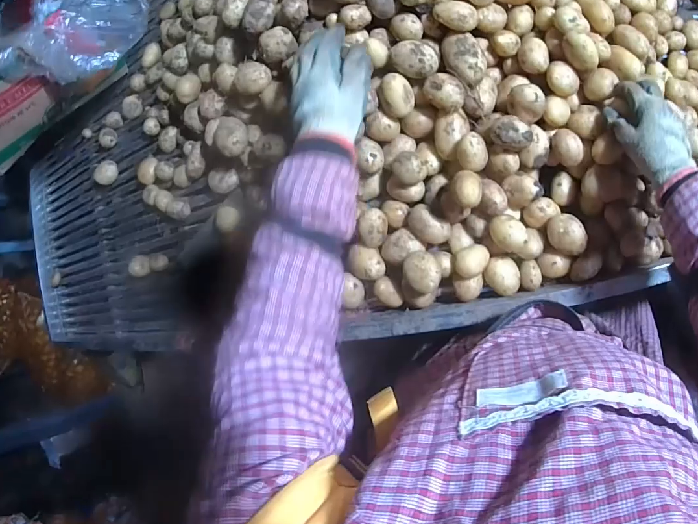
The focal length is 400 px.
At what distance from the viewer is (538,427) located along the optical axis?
8.68 inches

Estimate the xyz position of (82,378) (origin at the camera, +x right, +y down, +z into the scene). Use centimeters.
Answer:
(-137.7, 64.4, 169.4)

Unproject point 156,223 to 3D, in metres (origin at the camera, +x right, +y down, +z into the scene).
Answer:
(-0.420, -0.082, 0.796)

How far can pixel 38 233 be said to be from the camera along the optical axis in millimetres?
971

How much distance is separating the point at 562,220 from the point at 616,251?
9.8cm

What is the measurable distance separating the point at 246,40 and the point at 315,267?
43.0 cm

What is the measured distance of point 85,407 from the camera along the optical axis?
1787 mm

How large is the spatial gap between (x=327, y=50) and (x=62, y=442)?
2407 mm

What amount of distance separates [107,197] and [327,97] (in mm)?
759

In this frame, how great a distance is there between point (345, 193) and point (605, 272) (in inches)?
14.84

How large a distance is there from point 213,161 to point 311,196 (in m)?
0.392

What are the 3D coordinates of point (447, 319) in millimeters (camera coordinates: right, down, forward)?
(139, 82, 551)

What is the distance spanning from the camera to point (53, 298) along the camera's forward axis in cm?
100.1

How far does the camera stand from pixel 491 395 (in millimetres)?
262

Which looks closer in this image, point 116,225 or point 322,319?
point 322,319

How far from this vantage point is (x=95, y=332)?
3.101 feet

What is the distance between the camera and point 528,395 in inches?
9.76

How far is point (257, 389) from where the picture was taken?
0.285 meters

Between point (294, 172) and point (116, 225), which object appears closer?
point (294, 172)

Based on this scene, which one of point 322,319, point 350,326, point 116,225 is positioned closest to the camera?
point 322,319

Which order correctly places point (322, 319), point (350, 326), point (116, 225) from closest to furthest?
point (322, 319), point (350, 326), point (116, 225)

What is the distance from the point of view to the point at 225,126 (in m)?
0.586
